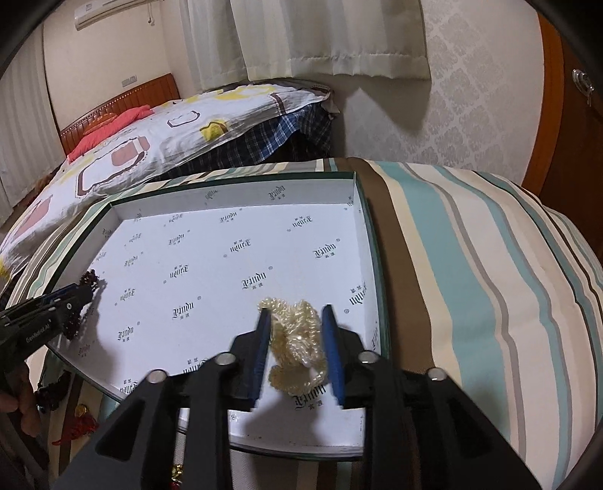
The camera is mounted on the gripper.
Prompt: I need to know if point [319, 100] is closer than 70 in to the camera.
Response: Yes.

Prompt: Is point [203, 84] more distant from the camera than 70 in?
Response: No.

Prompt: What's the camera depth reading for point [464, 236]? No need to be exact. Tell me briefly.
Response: It's about 7 in away.

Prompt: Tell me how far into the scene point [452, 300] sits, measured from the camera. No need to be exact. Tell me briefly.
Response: Maybe 5 in.

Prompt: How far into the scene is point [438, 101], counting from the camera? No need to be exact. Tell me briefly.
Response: Its depth is about 18 in.

